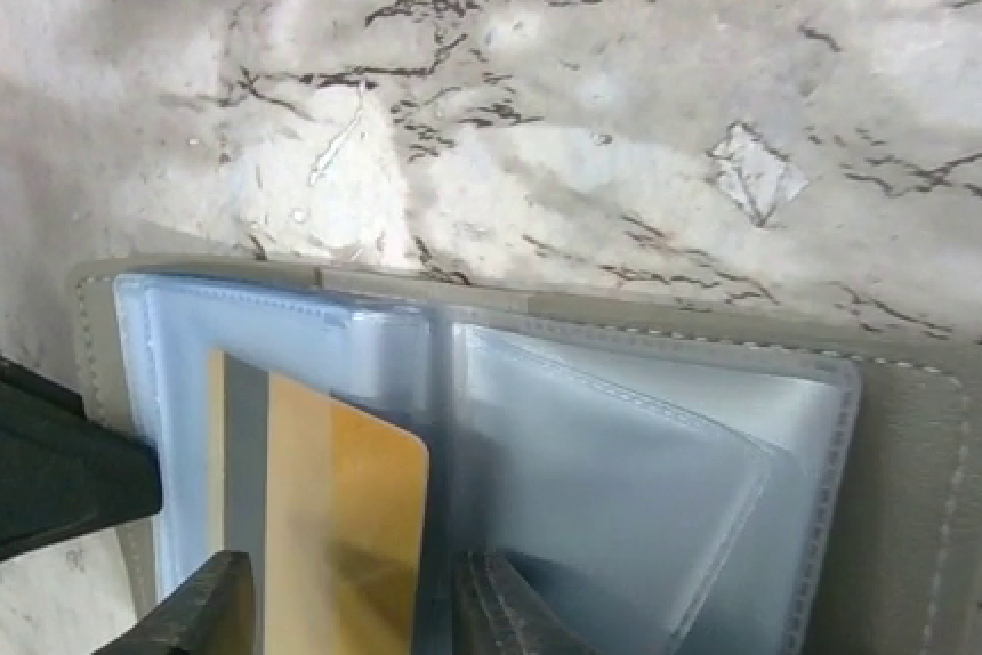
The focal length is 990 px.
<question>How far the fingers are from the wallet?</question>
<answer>57 mm</answer>
